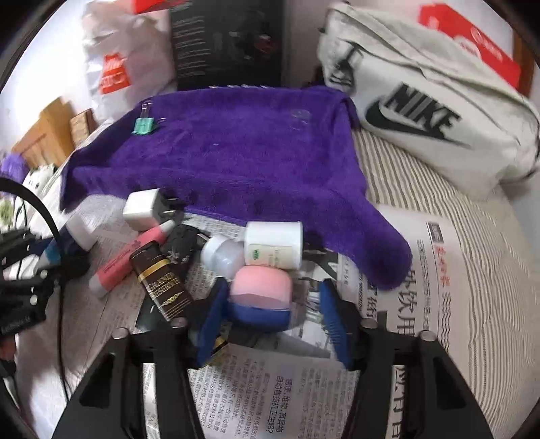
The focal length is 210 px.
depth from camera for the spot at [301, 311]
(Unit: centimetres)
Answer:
11.9
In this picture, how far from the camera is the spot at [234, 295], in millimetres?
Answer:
107
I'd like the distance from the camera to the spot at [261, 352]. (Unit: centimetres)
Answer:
10.4
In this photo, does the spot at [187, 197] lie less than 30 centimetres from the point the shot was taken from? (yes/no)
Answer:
Yes.
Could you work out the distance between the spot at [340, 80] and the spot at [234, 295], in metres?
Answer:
0.266
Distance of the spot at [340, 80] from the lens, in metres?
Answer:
0.204
